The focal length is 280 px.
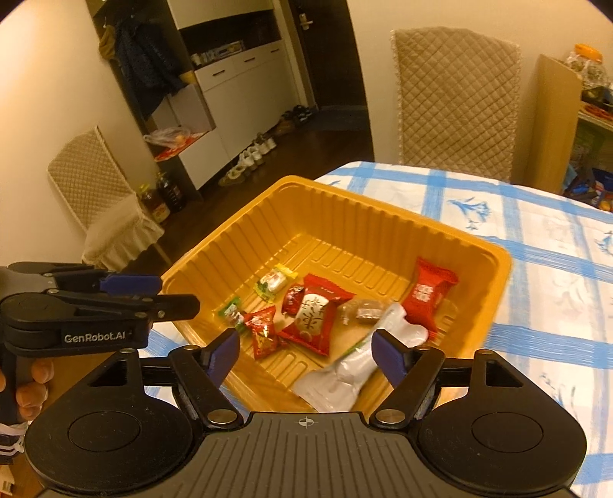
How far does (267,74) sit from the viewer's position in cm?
216.4

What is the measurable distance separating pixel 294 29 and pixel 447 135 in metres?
2.381

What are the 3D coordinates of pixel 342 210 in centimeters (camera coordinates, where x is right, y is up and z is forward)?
(3.8, 5.8, 29.8)

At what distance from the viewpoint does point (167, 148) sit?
5.950ft

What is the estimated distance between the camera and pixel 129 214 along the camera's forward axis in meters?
1.320

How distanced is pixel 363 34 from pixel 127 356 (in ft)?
4.099

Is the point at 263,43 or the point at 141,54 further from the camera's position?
the point at 263,43

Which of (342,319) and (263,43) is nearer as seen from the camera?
(342,319)

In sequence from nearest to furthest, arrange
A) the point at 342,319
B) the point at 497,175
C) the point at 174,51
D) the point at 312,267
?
the point at 342,319
the point at 312,267
the point at 497,175
the point at 174,51

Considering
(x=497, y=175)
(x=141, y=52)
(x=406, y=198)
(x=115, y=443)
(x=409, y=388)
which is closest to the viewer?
(x=115, y=443)

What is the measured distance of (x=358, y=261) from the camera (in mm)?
311

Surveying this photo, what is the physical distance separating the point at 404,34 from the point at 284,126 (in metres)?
1.954

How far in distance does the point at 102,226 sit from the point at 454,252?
5.688 feet

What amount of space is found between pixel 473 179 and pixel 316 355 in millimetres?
338

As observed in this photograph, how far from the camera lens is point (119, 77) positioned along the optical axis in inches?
53.42

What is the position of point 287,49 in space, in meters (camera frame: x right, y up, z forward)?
(-0.191, 2.149, 2.255)

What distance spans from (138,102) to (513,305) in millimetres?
2181

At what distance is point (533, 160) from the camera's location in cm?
80.6

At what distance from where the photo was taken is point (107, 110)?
4.537 feet

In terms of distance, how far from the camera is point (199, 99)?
5.552 ft

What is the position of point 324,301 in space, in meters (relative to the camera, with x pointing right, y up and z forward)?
(0.015, -0.031, 0.243)

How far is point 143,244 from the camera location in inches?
54.49

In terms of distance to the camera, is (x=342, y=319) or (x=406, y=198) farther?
(x=406, y=198)
